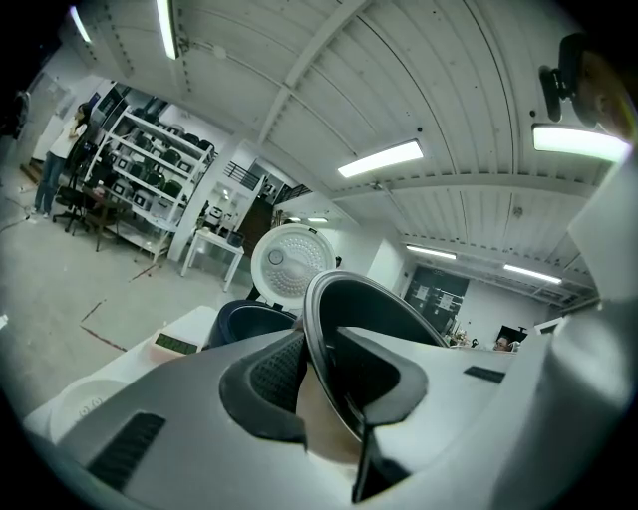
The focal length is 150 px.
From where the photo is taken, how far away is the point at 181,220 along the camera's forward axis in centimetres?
203.2

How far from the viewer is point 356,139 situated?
1.772m

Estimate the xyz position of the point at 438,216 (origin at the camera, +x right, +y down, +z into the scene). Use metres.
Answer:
(2.227, -0.726, 2.383)

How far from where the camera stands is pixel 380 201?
2.959 meters

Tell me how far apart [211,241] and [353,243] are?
3312 mm

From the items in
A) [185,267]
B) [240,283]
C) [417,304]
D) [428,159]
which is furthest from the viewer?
[417,304]

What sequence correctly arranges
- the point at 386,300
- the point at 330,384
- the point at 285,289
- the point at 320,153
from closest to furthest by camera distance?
the point at 330,384 → the point at 386,300 → the point at 285,289 → the point at 320,153

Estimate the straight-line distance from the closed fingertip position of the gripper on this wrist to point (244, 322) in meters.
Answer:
0.318

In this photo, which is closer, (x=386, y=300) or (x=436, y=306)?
(x=386, y=300)

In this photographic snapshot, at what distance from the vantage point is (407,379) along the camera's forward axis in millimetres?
50

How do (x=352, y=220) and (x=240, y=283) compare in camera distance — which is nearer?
(x=240, y=283)

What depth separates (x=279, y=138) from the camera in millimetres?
2390

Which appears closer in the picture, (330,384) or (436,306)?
(330,384)

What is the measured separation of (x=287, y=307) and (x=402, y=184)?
2.462m

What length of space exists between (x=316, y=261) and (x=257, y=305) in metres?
0.226

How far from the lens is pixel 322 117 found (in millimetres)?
1592

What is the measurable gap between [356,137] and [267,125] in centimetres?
142.5

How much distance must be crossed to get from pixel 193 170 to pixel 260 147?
137.8 centimetres

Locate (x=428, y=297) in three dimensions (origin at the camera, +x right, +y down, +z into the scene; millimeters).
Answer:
(3275, 1292, 3924)

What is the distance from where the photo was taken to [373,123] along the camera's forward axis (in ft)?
4.558

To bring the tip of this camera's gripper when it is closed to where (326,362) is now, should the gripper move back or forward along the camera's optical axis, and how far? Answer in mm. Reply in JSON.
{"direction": "back", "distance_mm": 22}

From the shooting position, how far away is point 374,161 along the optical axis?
1.536m

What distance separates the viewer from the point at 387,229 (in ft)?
11.503

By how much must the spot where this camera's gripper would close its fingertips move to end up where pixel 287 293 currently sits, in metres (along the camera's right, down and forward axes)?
(-0.112, 0.070, 0.357)

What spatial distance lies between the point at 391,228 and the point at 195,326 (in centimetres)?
397.9

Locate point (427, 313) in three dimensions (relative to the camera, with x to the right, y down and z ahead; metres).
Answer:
(3.185, 1.745, 3.782)

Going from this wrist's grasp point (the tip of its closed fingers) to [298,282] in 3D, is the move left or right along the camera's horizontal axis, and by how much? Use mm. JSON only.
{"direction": "left", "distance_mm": 78}
